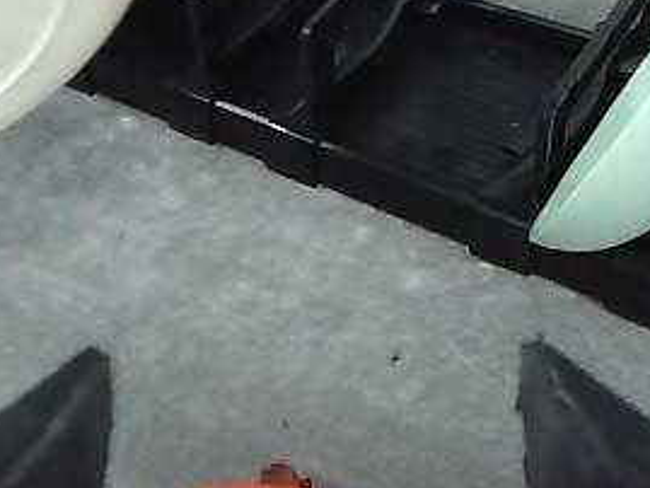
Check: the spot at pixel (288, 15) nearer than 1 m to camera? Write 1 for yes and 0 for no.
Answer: 1
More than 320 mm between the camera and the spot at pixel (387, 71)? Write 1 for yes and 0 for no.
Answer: 1
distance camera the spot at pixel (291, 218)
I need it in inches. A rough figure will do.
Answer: Somewhere near 17 in.
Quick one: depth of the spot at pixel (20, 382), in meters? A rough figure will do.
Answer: Somewhere near 0.39 m.
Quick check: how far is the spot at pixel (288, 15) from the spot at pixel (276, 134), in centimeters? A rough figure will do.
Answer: It comes to 7 cm.
